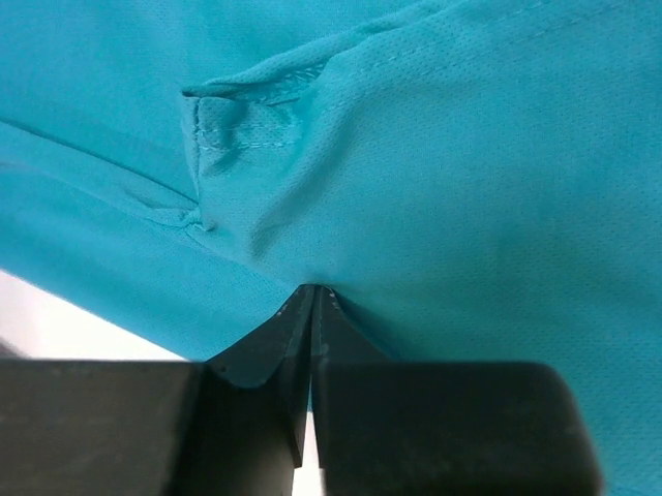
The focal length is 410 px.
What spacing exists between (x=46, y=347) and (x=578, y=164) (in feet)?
0.949

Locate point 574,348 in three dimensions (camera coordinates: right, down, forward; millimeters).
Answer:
(69, 27, 114)

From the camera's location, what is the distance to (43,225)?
0.684 ft

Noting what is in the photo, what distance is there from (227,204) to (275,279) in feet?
0.108

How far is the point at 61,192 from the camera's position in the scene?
0.194m

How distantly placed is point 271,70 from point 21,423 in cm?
11.7

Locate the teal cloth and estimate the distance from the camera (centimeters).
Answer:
(434,186), 11.9 centimeters

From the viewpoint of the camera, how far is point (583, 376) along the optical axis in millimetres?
113

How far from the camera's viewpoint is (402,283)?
13.0 cm

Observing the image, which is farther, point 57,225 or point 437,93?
point 57,225

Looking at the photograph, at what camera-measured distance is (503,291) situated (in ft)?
0.391

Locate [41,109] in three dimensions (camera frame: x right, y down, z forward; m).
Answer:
(-0.132, -0.066, 0.183)

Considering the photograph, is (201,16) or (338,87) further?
(201,16)

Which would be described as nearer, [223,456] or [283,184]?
[223,456]

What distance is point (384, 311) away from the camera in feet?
0.446

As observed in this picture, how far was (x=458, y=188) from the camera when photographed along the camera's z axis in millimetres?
116

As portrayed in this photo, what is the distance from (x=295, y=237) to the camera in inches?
5.52

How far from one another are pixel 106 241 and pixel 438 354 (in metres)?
0.158
